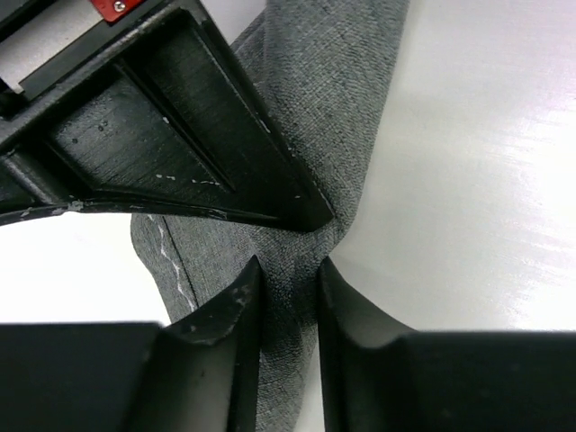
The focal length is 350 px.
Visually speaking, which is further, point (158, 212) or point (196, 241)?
point (196, 241)

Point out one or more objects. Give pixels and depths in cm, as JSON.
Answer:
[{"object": "worktop", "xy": [486, 198], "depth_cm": 12.1}, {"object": "napkin", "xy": [333, 117], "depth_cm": 13.4}]

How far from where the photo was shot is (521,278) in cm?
11.7

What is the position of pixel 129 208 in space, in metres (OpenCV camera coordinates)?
(-0.046, -0.003, 0.103)

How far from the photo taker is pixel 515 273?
11.8cm

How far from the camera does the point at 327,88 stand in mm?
132

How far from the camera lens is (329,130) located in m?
0.135

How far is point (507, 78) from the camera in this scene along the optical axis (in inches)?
4.53

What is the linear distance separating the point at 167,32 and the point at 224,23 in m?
0.099

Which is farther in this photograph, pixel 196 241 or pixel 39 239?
pixel 39 239

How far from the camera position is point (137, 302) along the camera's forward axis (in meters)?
0.222

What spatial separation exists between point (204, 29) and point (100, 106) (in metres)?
0.034

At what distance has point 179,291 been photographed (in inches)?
7.93

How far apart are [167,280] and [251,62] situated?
0.127 m

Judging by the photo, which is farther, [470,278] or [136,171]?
[470,278]

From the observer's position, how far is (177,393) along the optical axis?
0.048 metres

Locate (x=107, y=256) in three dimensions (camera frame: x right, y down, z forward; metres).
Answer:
(-0.119, 0.024, 0.233)

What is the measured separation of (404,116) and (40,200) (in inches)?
4.74
